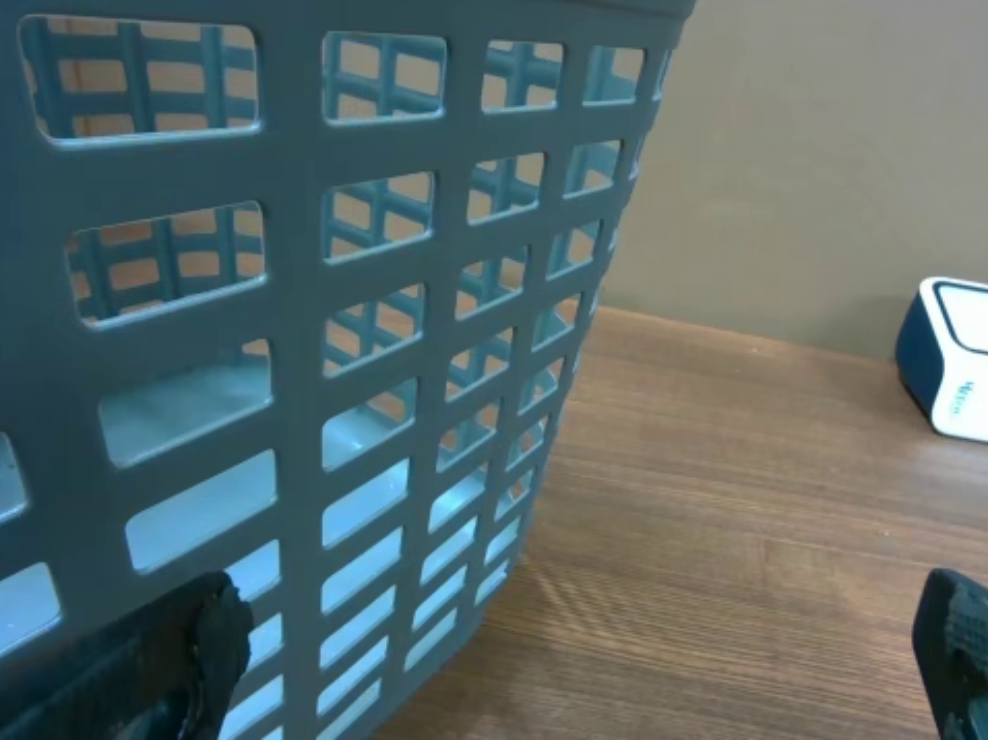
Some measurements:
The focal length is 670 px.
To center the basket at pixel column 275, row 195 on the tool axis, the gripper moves 4.5 cm left and 5.2 cm up.
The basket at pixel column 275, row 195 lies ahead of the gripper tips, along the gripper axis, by 3.0 cm.
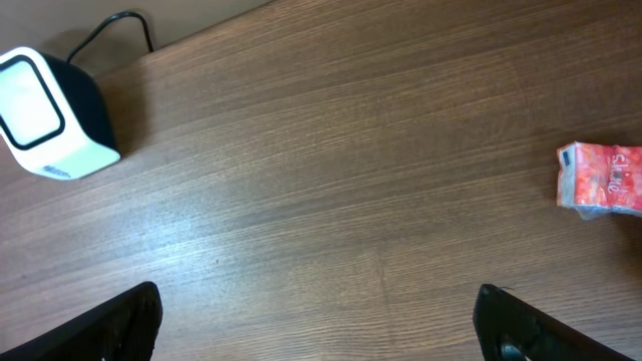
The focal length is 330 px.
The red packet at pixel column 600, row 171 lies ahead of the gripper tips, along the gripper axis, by 16.4 cm.
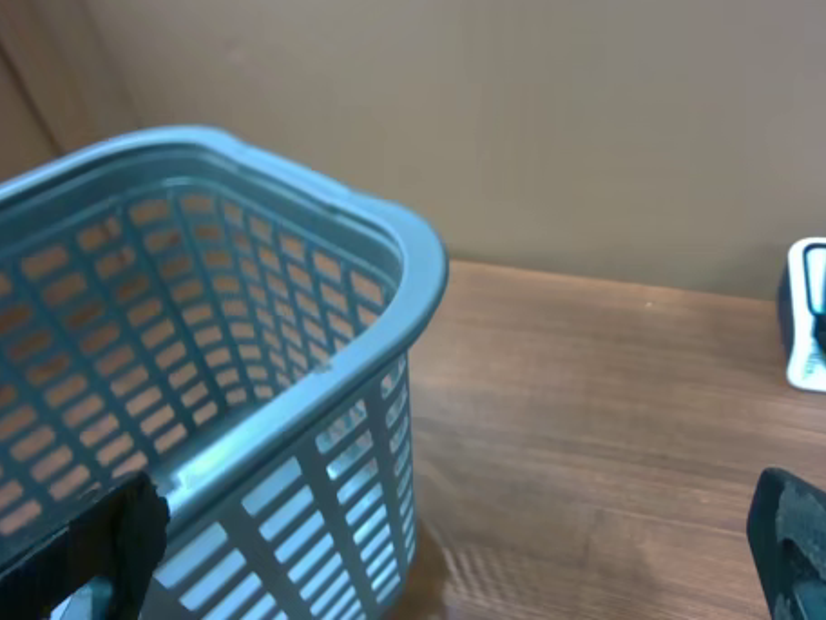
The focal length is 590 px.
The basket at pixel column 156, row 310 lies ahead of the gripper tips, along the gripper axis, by 32.0 cm.
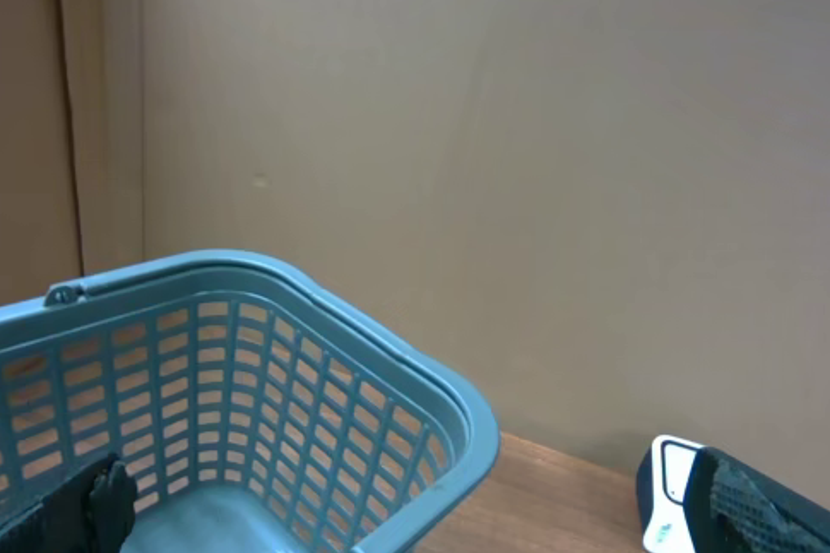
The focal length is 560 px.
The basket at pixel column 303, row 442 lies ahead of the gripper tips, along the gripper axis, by 30.2 cm.
